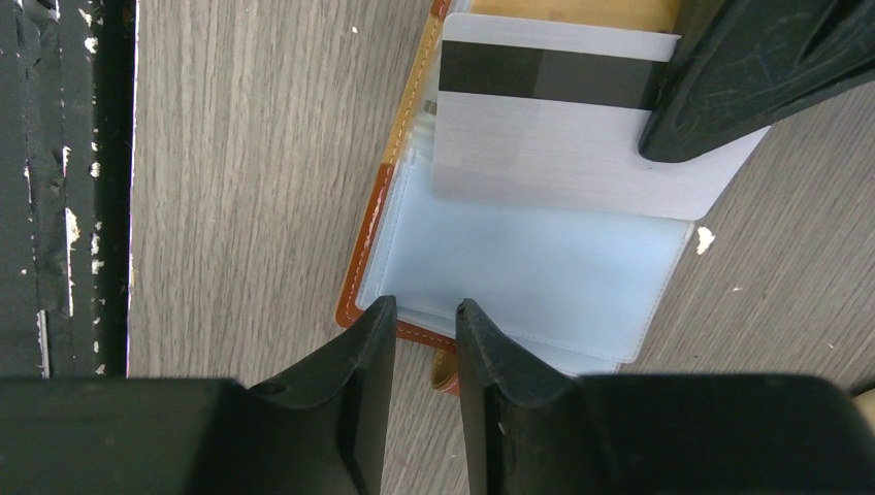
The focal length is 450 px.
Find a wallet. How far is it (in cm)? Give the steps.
Pixel: (539, 234)
Edge pixels: (389, 140), (688, 238)
Size in the image = √((688 - 389)² + (238 - 140)²) = 315 px
Real size ≈ 10.2 cm
Distance = focal length · real size / size in the image = 450 · 10.2 / 315 = 14.6 cm
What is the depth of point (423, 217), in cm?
14.2
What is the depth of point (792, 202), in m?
0.15
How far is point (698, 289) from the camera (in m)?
0.17
